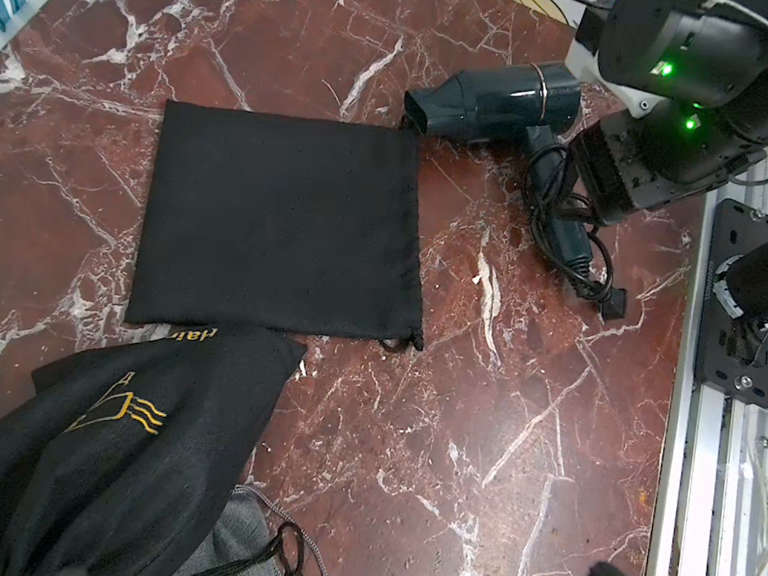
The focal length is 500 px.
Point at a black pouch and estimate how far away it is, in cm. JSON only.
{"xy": [280, 217], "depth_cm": 46.1}
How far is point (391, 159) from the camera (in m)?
0.498
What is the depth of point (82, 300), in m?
0.415
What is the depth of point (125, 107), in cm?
48.5
